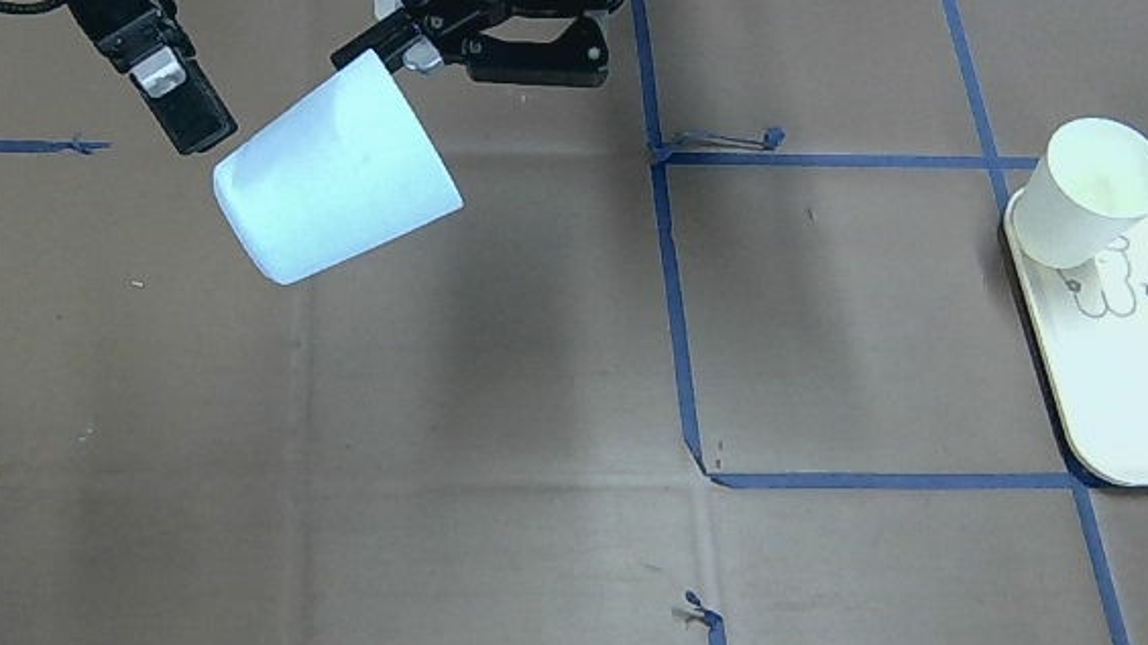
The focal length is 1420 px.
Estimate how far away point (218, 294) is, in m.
0.91
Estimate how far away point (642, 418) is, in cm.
88.3
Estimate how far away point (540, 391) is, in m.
0.89
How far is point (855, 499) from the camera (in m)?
0.86
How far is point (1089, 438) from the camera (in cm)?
89.0
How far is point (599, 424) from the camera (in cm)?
87.8
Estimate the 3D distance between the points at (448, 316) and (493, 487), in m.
0.12
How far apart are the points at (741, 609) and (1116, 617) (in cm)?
22.2
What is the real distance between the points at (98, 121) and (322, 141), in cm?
45.6
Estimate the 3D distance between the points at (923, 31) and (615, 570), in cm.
48.5
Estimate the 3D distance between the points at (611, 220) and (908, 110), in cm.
24.3
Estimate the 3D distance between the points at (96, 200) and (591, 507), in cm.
38.2
